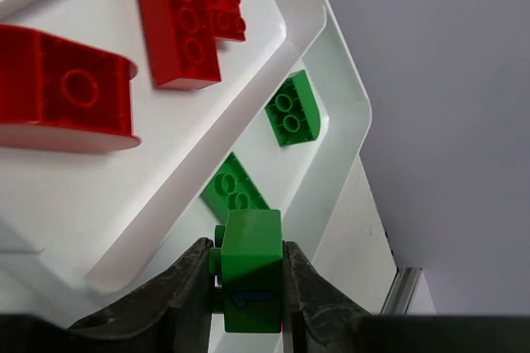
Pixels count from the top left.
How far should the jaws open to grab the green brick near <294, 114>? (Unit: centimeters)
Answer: roughly 3.5 cm
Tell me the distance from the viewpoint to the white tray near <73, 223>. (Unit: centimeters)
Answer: roughly 17.7 cm
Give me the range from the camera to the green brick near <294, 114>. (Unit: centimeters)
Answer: roughly 28.8 cm
